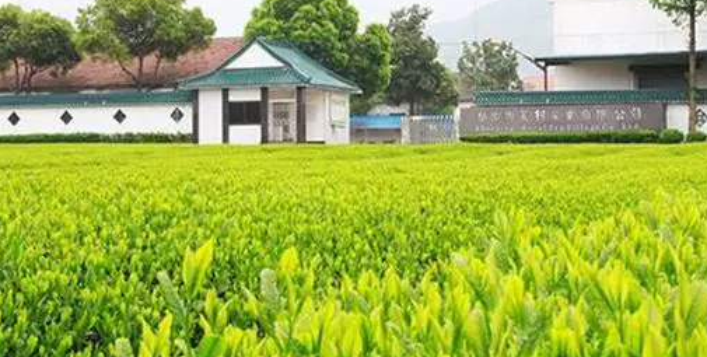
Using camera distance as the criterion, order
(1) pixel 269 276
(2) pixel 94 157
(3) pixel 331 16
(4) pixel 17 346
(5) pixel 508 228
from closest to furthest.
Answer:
(1) pixel 269 276 → (4) pixel 17 346 → (5) pixel 508 228 → (2) pixel 94 157 → (3) pixel 331 16

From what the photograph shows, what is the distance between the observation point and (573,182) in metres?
7.22

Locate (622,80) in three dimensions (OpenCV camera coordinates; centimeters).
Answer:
(1061, -387, 3729)

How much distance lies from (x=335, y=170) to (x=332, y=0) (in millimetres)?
33318

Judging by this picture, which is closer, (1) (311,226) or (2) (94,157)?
(1) (311,226)

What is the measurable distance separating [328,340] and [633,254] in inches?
50.0

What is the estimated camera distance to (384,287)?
80.3 inches

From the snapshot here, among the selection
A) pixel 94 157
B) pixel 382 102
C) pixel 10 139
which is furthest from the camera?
pixel 382 102

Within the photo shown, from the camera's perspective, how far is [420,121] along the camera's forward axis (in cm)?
4149

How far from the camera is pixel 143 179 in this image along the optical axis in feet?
23.8

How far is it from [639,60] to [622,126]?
173 inches

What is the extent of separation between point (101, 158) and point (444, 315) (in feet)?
44.9

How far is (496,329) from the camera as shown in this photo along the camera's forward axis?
1.49 metres

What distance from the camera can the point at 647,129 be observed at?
32260 mm

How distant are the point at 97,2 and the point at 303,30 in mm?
8759

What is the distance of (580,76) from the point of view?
1493 inches

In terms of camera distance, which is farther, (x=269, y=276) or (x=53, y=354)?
(x=53, y=354)

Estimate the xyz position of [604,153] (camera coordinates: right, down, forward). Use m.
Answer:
(4.69, -0.47, 17.70)

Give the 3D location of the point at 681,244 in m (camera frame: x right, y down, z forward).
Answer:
(0.90, 0.18, 2.58)

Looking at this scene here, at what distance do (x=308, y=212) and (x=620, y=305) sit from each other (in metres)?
2.78

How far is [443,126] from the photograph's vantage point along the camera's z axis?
1620 inches

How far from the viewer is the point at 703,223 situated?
328 cm

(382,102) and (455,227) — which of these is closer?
(455,227)
